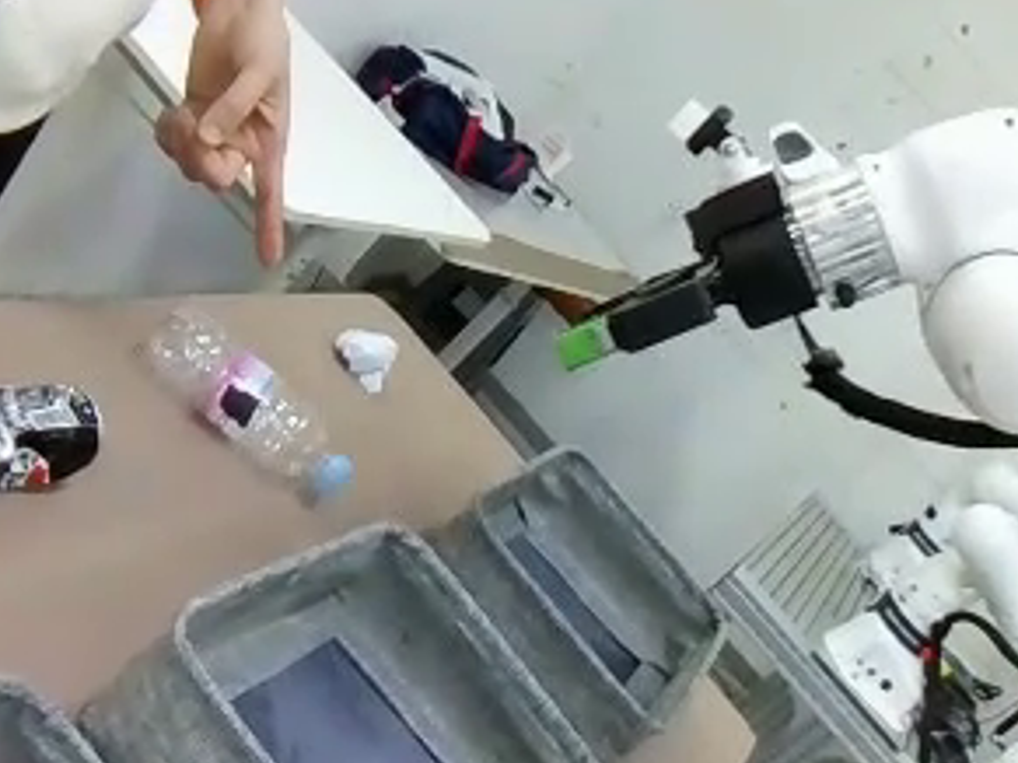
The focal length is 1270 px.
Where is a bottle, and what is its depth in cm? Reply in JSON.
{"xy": [211, 376], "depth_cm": 88.8}
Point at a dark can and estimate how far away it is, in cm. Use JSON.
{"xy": [1, 435], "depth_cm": 64.0}
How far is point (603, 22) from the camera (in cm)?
372.4
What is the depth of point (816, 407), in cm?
373.4
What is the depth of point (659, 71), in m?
3.802
